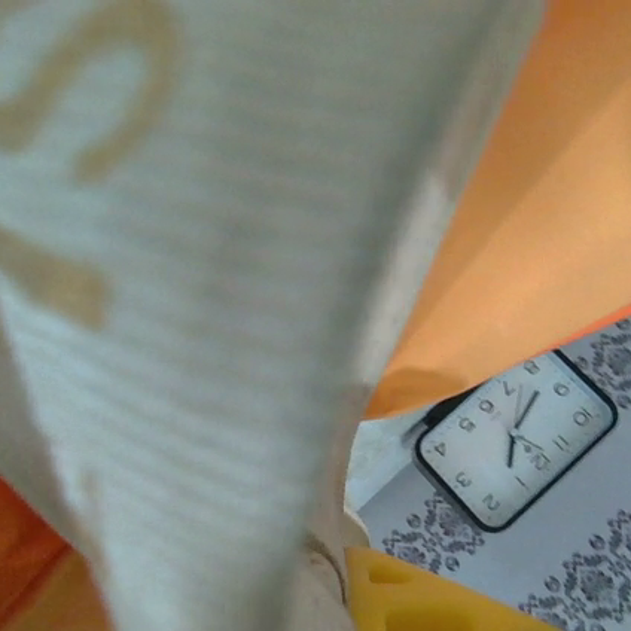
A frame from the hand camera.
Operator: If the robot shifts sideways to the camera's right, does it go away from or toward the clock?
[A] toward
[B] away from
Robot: A
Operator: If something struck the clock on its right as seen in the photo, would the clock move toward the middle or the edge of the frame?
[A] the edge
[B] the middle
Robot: B
